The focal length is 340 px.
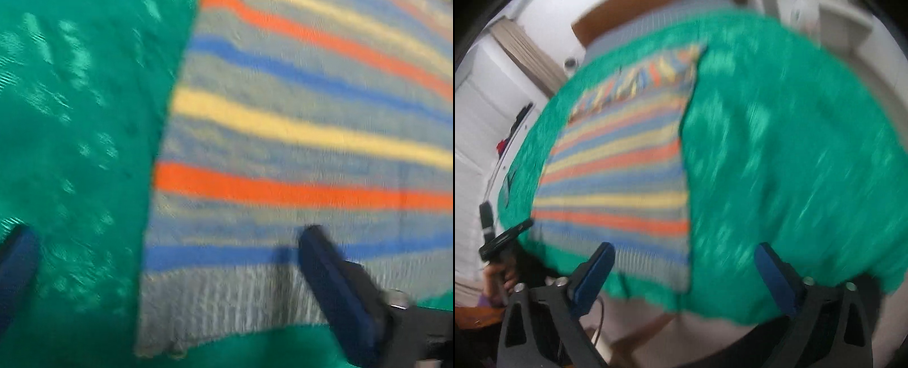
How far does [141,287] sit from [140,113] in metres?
0.061

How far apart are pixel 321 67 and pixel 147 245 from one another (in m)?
0.117

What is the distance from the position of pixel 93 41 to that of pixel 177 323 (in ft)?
0.357

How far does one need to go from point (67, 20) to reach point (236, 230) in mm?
106

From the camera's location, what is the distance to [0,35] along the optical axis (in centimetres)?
10.1

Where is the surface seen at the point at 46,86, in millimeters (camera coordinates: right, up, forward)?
(-64, 34, 106)

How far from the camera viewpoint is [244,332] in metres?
0.115

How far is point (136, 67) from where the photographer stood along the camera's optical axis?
0.394ft

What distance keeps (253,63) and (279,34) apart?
0.028m

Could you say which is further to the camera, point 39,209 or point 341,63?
point 341,63

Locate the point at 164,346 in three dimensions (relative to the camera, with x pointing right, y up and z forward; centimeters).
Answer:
(-1.8, -5.5, 10.4)

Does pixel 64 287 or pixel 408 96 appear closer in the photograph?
pixel 64 287

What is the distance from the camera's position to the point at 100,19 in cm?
11.9

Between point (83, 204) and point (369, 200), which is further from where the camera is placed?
point (369, 200)

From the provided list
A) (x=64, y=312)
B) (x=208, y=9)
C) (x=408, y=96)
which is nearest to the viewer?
(x=64, y=312)

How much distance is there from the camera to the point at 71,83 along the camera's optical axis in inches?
4.30

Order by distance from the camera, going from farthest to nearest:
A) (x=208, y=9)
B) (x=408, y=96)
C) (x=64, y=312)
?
(x=408, y=96) → (x=208, y=9) → (x=64, y=312)

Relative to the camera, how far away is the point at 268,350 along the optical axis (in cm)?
11.6

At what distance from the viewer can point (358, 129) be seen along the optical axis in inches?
6.07

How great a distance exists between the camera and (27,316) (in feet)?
0.303

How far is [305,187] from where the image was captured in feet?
0.445

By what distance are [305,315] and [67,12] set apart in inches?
6.09

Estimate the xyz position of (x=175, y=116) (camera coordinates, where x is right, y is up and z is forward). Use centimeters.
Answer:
(-1.8, 2.5, 12.1)
